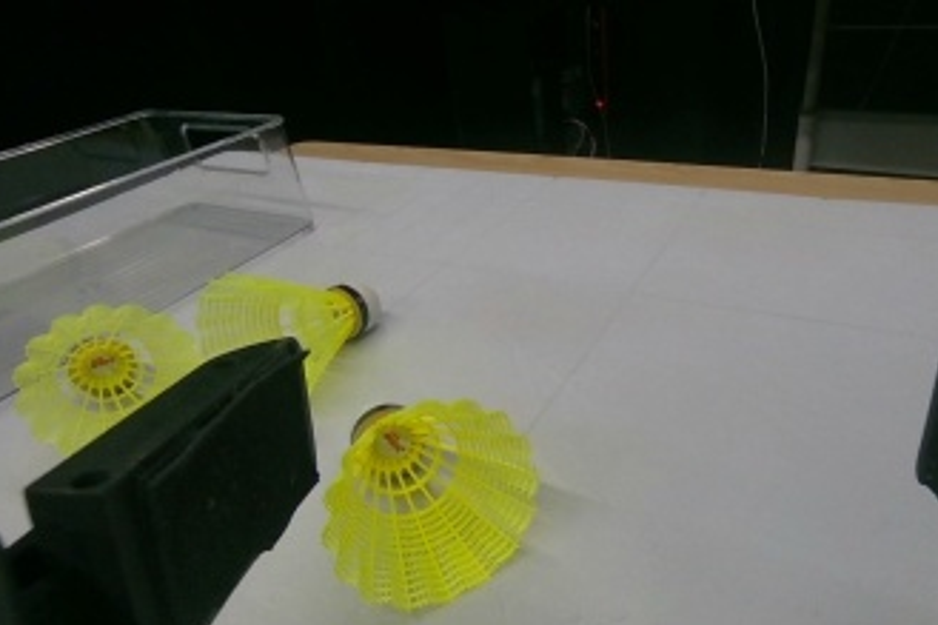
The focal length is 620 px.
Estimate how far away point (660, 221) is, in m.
0.396
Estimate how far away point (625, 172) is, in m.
0.481
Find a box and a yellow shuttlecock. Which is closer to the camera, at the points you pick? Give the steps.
Box: pixel (112, 212), depth ≈ 32.3 cm
Yellow shuttlecock: pixel (431, 492), depth ≈ 21.4 cm
Compare the depths: 21.4 < 32.3
Closer: yellow shuttlecock
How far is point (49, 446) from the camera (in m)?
0.264
